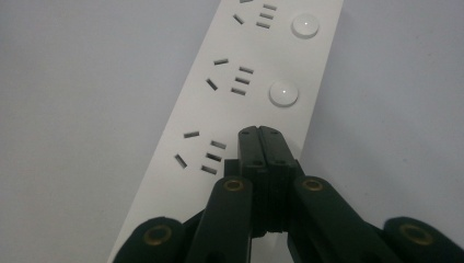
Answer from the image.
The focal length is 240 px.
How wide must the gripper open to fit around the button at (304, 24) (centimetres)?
1.4
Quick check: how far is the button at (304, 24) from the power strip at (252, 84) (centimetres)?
4.6
